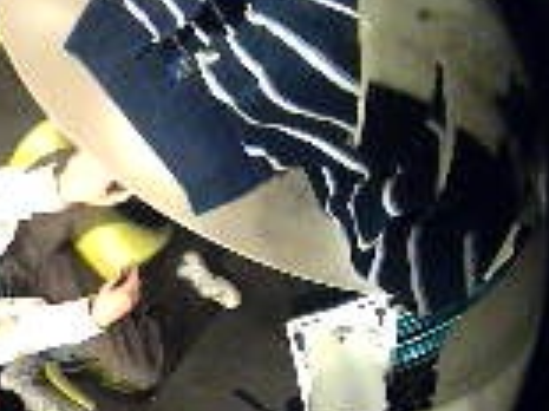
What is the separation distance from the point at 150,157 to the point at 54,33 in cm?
18.8

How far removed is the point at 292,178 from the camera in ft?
0.828

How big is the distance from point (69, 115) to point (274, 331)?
1.203 meters

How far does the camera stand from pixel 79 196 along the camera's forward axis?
356 millimetres

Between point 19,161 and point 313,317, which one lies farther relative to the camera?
point 19,161

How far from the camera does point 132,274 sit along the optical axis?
0.559 meters

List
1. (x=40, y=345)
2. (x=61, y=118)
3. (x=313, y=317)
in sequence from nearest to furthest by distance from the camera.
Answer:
(x=61, y=118) < (x=313, y=317) < (x=40, y=345)

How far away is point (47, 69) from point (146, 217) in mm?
662

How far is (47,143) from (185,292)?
65.9cm

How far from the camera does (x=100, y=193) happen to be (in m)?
0.375

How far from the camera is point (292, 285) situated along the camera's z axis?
3.794 feet

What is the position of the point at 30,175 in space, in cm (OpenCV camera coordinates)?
(-40.5, -6.4, 32.8)

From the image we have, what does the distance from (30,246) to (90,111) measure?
0.506m

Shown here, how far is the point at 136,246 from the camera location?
0.644 m

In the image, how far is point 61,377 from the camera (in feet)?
2.561

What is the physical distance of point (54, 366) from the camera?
0.788m

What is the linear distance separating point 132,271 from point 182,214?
414 mm

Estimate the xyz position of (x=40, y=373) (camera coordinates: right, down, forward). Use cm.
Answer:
(-90.2, 81.2, 74.2)

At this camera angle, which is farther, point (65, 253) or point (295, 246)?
point (65, 253)

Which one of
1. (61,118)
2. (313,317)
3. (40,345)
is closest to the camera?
(61,118)

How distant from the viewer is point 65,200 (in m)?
0.358

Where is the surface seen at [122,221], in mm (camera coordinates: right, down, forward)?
(-390, 42, 642)

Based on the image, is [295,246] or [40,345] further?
[40,345]
